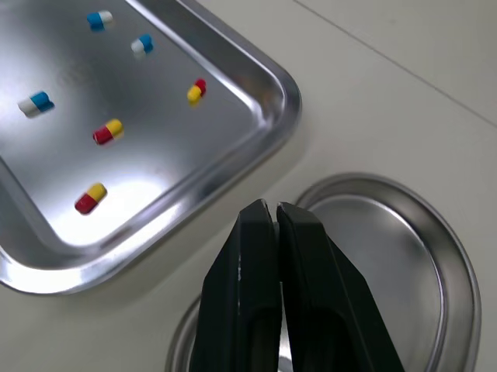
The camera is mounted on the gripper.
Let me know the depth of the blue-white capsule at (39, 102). 8.3 in
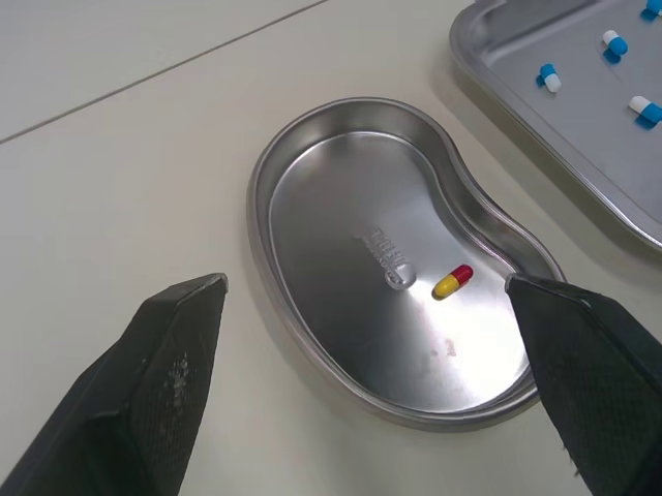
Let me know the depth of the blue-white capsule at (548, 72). 9.8 in
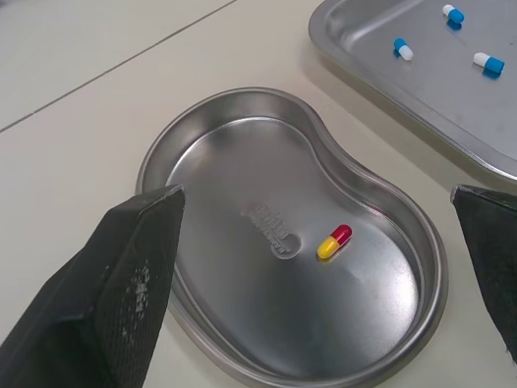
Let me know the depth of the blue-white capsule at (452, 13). 11.0 in
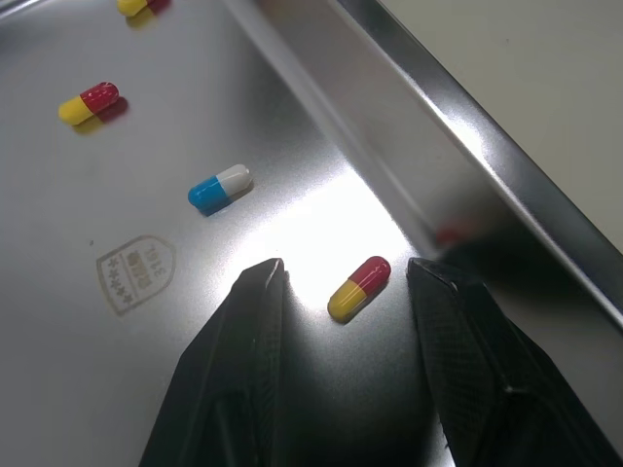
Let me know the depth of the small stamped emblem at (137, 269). 4.4 in
